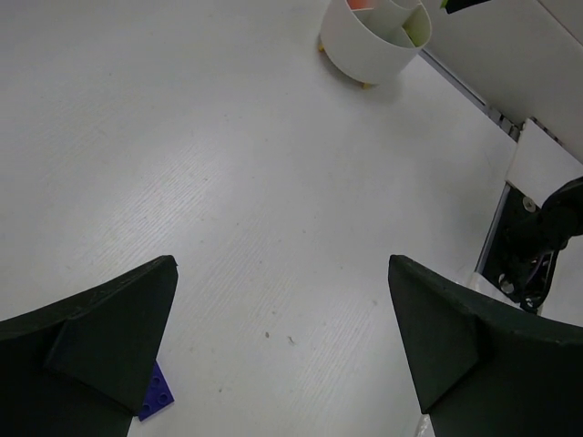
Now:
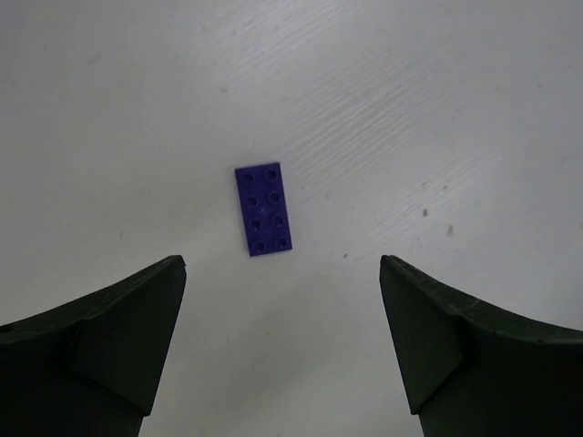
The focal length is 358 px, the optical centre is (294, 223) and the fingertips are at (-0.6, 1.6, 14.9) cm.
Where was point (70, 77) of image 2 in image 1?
out of view
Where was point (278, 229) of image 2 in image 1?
[157, 389]
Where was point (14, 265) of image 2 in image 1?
out of view
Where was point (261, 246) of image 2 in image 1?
[148, 407]
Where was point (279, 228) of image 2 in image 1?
[158, 387]
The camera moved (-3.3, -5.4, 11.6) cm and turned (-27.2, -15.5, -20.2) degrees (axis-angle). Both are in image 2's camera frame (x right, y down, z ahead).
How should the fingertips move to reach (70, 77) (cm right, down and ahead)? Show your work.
Same point in image 1: out of view, so can't triangulate
Depth: about 22.1 cm
Right of the camera: about -14.0 cm
Down from the camera: about -9.1 cm
Offset = (right, down, depth) - fingertips = (-14.0, -9.1, 22.1) - (-0.6, 1.6, 14.9) = (-13.4, -10.7, 7.2) cm
Between the fingers? no
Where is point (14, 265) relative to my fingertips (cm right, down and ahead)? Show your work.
Same point in image 1: out of view, so can't triangulate
Depth: about 24.0 cm
Right of the camera: about -19.1 cm
Down from the camera: about 2.8 cm
Offset = (right, down, depth) - fingertips = (-19.1, 2.8, 24.0) - (-0.6, 1.6, 14.9) = (-18.5, 1.2, 9.1) cm
Between the fingers? no
